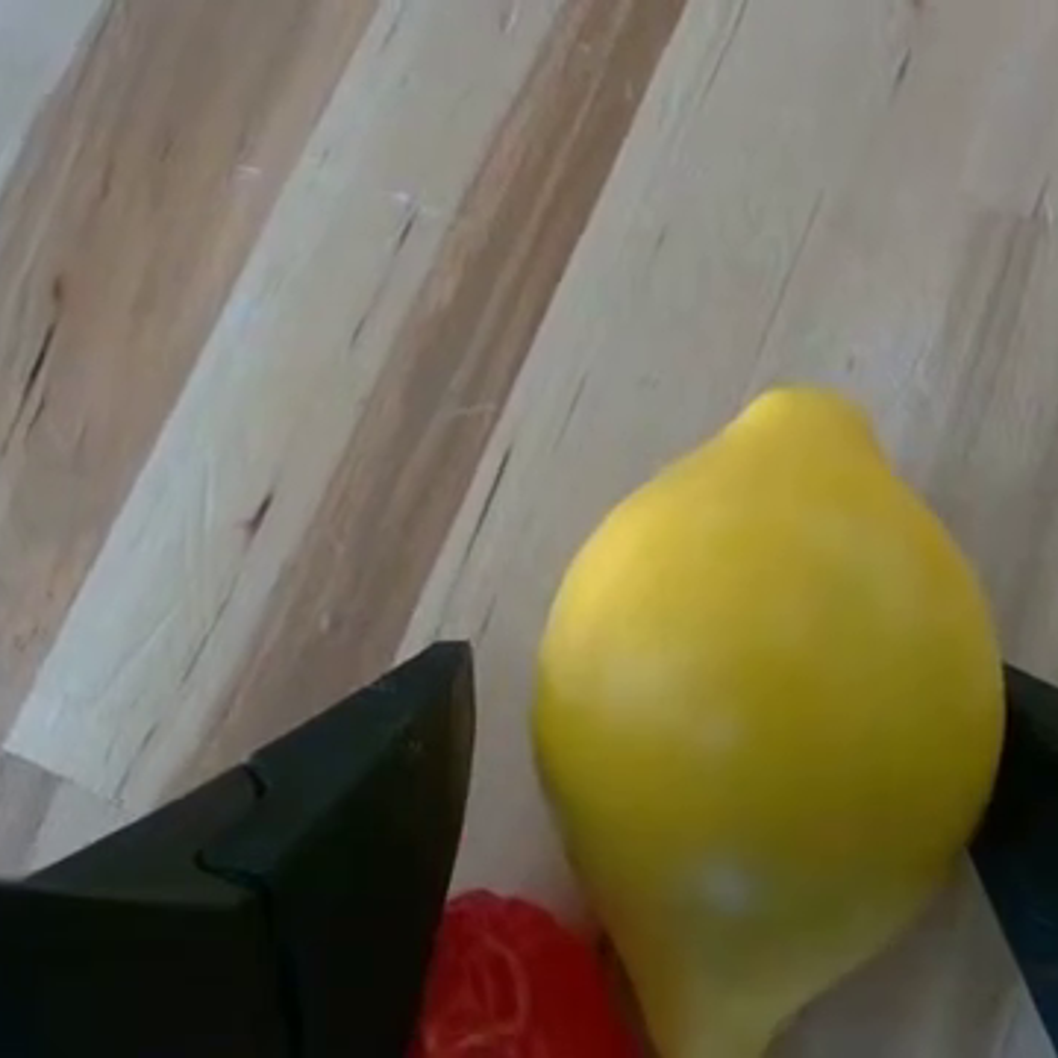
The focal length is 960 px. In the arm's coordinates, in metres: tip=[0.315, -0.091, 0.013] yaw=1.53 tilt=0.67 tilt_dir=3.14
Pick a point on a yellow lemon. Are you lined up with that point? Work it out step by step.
Yellow lemon: at (762, 706)
Going straight down, the gripper lands at: (702, 702)
Offset right in the picture ≈ 0.003 m
Offset up in the picture ≈ -0.005 m
Picture right, in the arm's axes = (cos(yaw), sin(yaw)) = (cos(1.53), sin(1.53)) = (0.041, 0.999)
Picture up, in the arm's axes = (-sin(yaw), cos(yaw)) = (-0.999, 0.041)
Move = offset right · picture right + offset up · picture up = 0.003 · (0.041, 0.999) + (-0.005) · (-0.999, 0.041) = (0.005, 0.003) m
Target = tip + move = (0.315, -0.091) + (0.005, 0.003) = (0.320, -0.088) m
Length of the move = √(0.005² + 0.003²) = 0.006 m
Lined up (within 0.02 m)? 0.006 < 0.02, so yes
